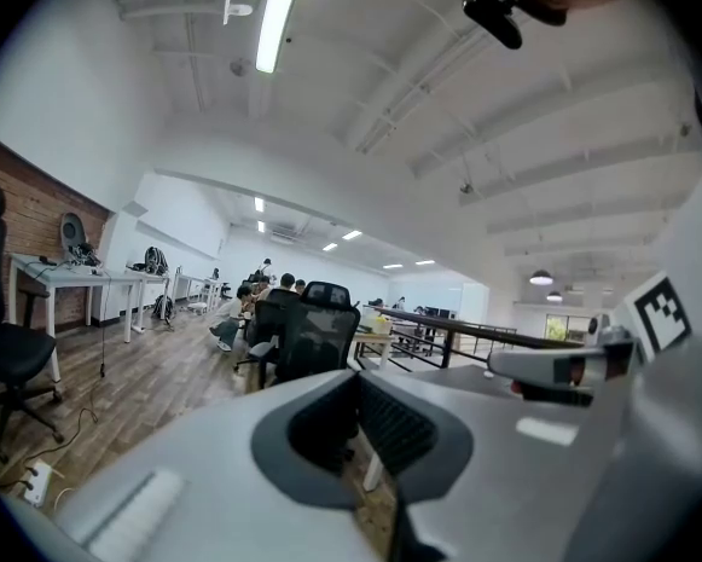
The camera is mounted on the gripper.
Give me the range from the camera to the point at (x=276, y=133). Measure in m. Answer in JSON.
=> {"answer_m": 2.087}
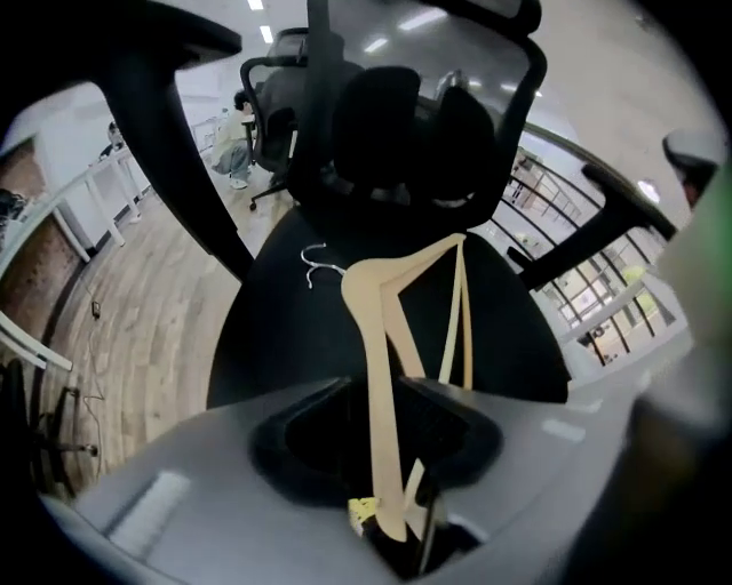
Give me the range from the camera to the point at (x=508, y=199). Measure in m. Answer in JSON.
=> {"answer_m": 2.990}
